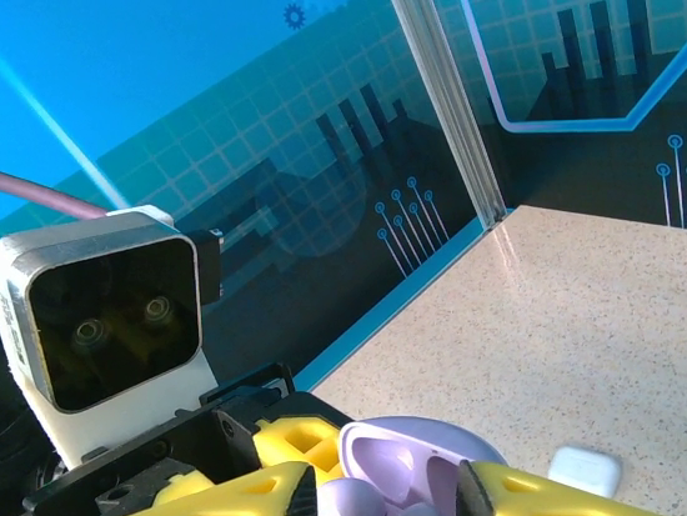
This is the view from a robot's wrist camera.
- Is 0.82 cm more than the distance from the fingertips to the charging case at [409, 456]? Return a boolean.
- False
